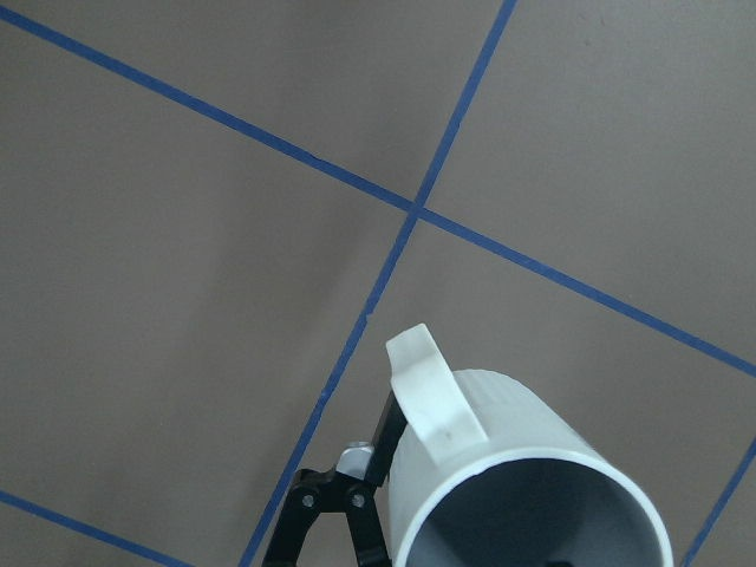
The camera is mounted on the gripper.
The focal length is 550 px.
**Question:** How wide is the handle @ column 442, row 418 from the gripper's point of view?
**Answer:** 2.0 centimetres

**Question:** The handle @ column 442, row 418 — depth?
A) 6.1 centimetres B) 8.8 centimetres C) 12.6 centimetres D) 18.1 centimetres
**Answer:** D

